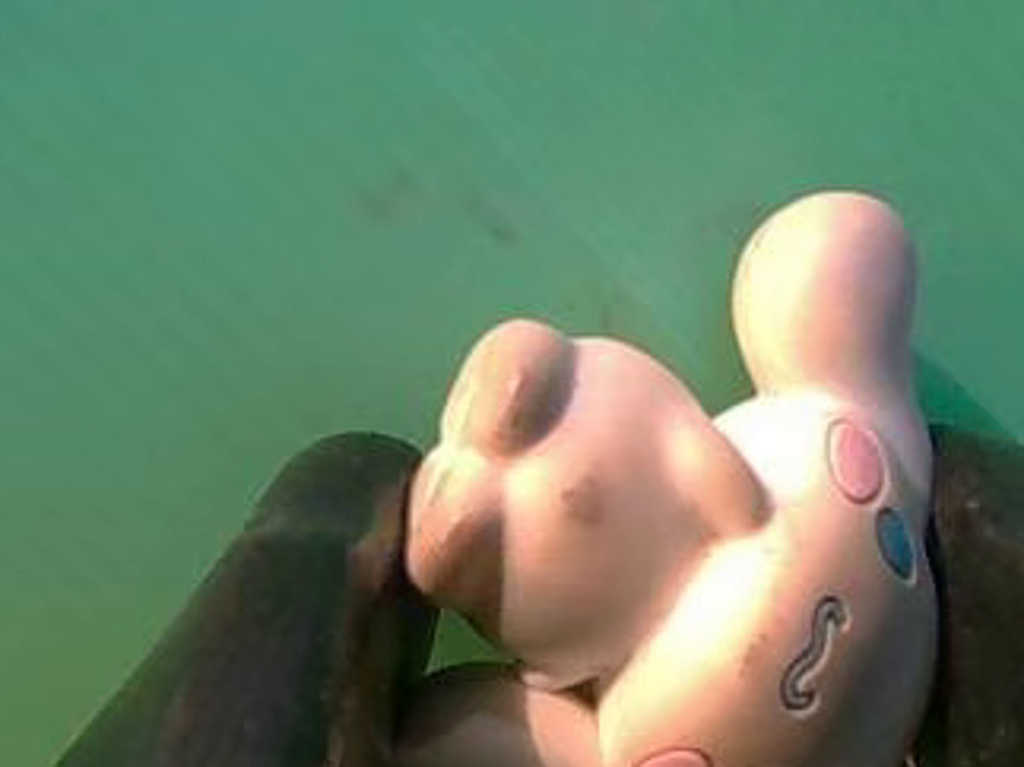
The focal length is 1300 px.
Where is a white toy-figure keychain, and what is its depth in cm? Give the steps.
Position in the image: (708, 594)
Opposite edges: (410, 537), (924, 537)
Apparent size = 924 − 410 = 514 px
Real size ≈ 3.3 cm
Depth = focal length × real size ÷ apparent size = 1300 × 3.3 ÷ 514 = 8.3 cm
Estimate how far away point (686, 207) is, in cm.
11.1
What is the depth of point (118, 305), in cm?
11.1
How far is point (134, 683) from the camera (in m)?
0.071
